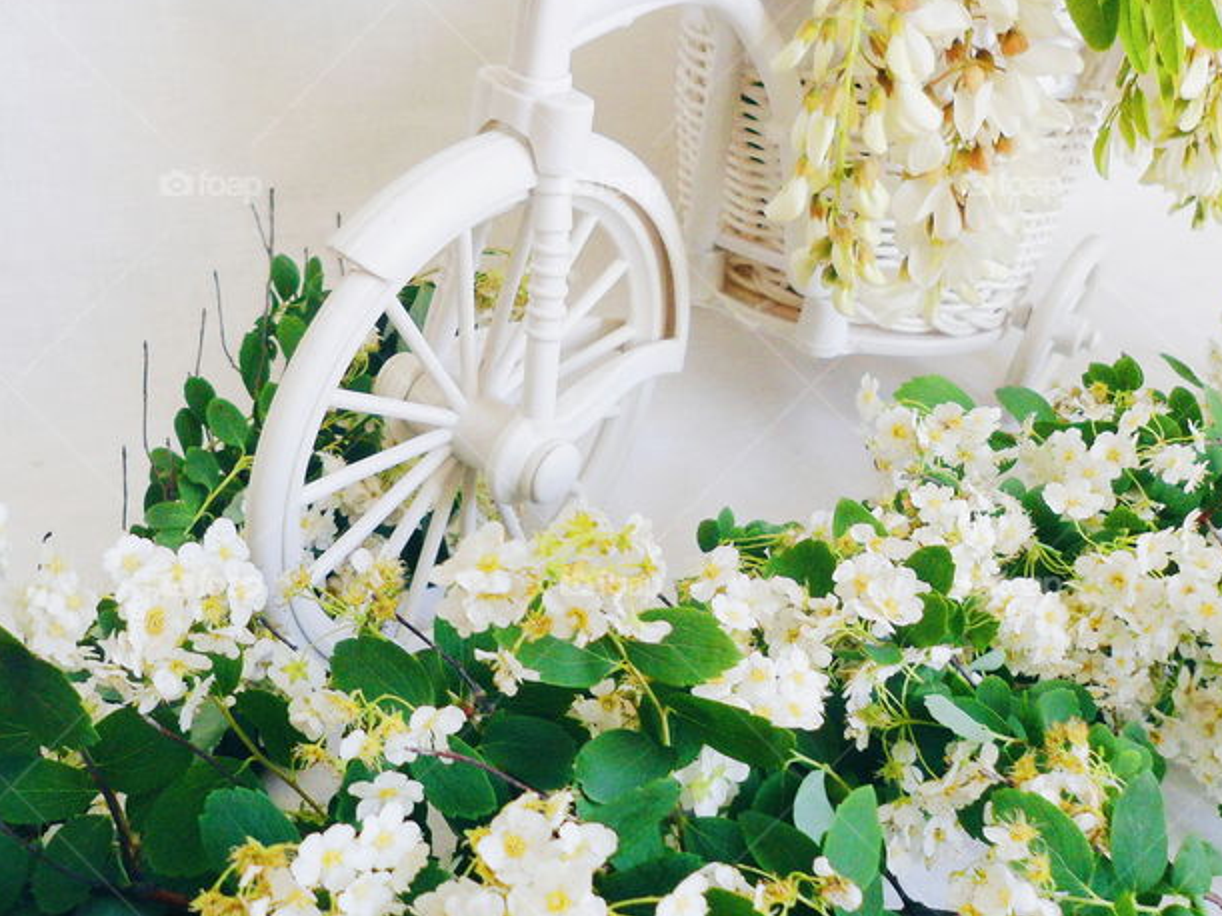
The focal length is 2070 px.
Prompt: What's the depth to the white wicker basket? Roughly is fine.
Response: Roughly 55 centimeters.

Prompt: The bicycle front wheel — how long is it? Roughly is fine.
Response: Somewhere around 14 centimeters.

